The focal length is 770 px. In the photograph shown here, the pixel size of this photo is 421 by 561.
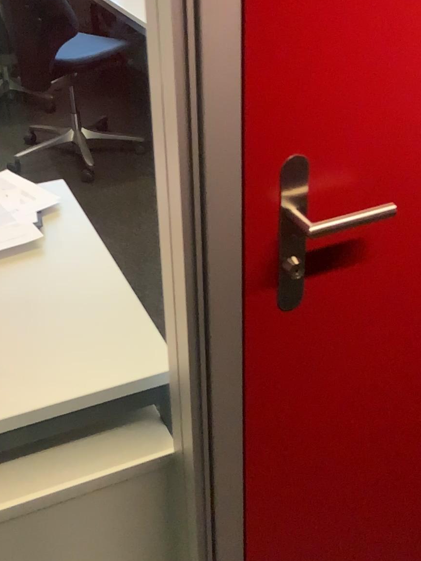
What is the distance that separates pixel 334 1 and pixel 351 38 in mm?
54

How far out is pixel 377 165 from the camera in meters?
1.03

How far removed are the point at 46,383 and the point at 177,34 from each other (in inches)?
25.1

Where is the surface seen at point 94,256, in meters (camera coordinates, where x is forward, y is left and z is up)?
(1.57, 0.24, 0.05)

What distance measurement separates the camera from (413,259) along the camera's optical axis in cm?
114

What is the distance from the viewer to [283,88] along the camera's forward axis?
91 centimetres

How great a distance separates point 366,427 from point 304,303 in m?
0.31

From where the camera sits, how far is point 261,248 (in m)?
1.01

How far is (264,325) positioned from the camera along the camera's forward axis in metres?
1.09

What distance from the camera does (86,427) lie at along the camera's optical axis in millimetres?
1284

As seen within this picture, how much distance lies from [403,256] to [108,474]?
1.89 feet

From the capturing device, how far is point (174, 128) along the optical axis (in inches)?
34.7

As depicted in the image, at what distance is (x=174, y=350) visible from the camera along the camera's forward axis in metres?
1.08

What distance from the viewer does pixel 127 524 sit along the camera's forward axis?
1319 mm

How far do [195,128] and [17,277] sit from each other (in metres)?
0.75

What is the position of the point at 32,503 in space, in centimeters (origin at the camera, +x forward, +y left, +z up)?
(120, 28, -34)

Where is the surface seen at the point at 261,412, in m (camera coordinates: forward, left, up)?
(1.17, -0.08, -0.20)
